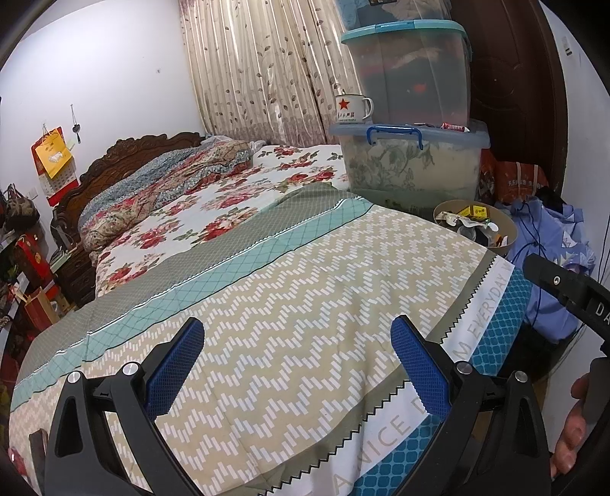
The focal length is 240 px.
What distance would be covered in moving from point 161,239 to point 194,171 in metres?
0.801

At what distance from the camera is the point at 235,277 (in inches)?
15.40

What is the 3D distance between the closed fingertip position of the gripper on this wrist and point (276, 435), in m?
0.138

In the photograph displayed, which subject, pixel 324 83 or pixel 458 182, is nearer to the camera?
pixel 458 182

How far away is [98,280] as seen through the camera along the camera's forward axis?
0.668 m

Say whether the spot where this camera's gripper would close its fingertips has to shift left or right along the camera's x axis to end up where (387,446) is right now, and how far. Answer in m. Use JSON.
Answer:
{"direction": "right", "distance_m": 0.077}

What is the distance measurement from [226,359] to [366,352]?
0.531ft

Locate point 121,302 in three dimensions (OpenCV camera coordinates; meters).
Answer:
(-0.387, 0.099, 0.392)

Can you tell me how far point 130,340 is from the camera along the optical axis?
0.944 feet

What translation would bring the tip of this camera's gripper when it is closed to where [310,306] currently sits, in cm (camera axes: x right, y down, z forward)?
(1.5, 3.1, 17.2)

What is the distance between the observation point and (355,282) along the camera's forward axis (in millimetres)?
325

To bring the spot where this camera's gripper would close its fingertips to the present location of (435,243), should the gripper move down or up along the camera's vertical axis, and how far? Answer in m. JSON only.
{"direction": "up", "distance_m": 0.058}

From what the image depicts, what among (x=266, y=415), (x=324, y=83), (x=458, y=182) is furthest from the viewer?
(x=324, y=83)

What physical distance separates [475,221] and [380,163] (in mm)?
315

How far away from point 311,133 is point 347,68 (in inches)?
21.03

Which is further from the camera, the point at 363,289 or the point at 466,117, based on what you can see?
the point at 466,117

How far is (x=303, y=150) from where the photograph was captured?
4.663ft

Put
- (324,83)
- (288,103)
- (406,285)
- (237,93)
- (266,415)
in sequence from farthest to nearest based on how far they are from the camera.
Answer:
(237,93) > (288,103) > (324,83) > (406,285) > (266,415)

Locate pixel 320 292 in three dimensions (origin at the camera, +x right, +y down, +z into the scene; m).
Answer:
(0.029, 0.050, 0.322)

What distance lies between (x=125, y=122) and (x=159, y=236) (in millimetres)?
1730

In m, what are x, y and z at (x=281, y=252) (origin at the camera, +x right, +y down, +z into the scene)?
(-0.033, -0.008, 0.427)

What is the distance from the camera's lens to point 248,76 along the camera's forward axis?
4.476ft

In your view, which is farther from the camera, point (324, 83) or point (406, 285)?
point (324, 83)

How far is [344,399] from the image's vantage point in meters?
0.191

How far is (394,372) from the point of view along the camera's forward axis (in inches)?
7.97

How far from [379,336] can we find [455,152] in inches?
18.62

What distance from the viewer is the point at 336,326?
26.7 cm
